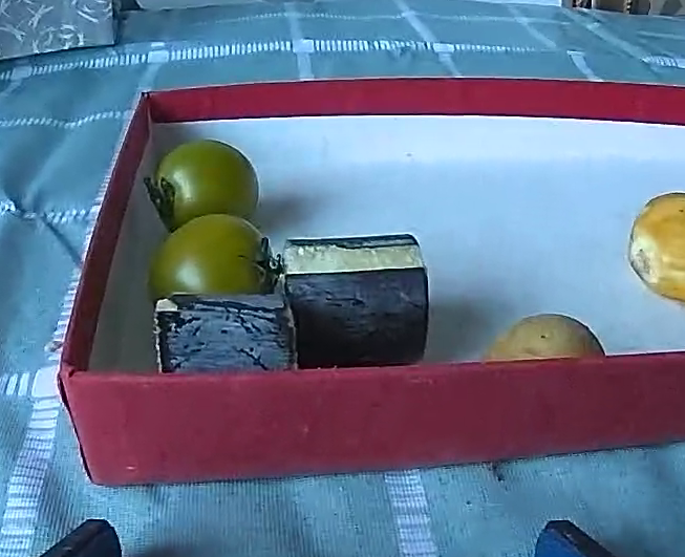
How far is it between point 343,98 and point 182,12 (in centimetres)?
31.8

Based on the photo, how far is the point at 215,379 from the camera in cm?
15.6

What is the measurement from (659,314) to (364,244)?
0.347 ft

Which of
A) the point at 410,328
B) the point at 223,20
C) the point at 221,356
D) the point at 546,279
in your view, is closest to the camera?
the point at 221,356

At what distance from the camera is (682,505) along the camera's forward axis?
172 mm

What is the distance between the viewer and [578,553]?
12.0 centimetres

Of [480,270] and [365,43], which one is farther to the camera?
[365,43]

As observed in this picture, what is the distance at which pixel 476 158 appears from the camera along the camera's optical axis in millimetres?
328

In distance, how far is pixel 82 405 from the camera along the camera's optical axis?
0.159 metres

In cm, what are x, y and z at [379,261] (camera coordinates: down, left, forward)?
(-0.4, -0.9, 19.6)

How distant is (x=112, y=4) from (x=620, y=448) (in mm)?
433

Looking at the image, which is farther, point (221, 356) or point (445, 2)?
point (445, 2)

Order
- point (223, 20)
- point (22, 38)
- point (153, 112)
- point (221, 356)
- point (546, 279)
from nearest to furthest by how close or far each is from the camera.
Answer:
point (221, 356) < point (546, 279) < point (153, 112) < point (22, 38) < point (223, 20)

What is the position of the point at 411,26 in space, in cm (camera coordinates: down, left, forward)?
(-18.4, -5.0, 55.1)

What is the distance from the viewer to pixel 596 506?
0.173 m

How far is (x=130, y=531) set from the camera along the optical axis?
0.164 metres

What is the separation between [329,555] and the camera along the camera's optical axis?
160 millimetres

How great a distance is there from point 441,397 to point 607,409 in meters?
0.042

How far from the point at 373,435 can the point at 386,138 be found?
0.610 ft

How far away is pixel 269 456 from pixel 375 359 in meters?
0.041

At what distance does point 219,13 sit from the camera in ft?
1.883

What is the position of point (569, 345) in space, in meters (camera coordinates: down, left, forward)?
(0.015, -0.053, 0.178)

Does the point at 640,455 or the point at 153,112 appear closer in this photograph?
the point at 640,455
